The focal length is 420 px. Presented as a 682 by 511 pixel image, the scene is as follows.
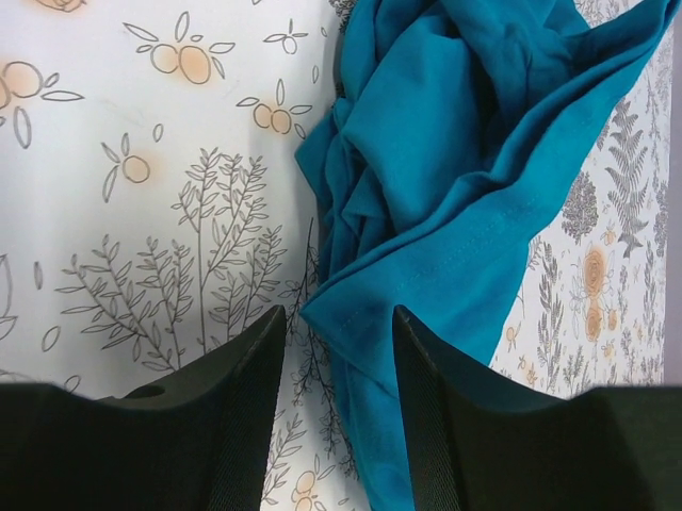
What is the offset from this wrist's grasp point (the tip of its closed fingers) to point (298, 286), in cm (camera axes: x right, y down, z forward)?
(-1.6, -0.8, 2.3)

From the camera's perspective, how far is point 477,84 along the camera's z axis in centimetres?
15.9

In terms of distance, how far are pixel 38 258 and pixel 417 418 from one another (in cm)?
11.4

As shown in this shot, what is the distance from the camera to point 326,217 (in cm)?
17.2

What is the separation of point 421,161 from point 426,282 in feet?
0.136

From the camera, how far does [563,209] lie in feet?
1.001

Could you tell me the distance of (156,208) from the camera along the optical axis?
0.454ft

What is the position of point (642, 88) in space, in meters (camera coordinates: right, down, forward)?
(0.286, -0.163, 0.393)

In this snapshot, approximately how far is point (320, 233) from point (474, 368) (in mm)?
102

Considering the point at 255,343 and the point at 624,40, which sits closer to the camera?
the point at 255,343

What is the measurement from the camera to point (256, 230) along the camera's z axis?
6.31 inches

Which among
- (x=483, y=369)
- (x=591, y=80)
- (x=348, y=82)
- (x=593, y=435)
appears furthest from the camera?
(x=348, y=82)

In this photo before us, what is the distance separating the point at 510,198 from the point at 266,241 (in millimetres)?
90

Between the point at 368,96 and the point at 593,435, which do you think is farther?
the point at 368,96

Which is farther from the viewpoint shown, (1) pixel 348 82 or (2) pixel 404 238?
(1) pixel 348 82

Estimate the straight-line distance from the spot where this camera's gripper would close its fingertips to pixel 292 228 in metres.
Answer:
0.042

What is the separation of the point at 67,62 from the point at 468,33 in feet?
0.437

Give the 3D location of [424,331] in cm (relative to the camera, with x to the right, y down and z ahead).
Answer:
(2.3, 2.0, 11.6)

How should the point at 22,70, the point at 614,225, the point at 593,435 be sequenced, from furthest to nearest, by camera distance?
the point at 614,225 > the point at 22,70 > the point at 593,435

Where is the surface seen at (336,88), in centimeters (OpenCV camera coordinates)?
(-0.2, -7.4, 18.1)

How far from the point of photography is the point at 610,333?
362 millimetres

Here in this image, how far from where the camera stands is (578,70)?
0.496 ft

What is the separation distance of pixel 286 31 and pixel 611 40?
0.390 ft

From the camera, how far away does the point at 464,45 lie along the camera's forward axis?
15.4 centimetres

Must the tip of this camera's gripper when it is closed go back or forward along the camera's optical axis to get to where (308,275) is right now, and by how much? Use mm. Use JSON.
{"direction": "forward", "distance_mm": 26}

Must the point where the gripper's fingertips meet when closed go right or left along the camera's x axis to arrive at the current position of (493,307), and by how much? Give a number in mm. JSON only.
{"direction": "right", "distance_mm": 64}

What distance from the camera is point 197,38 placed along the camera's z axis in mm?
145
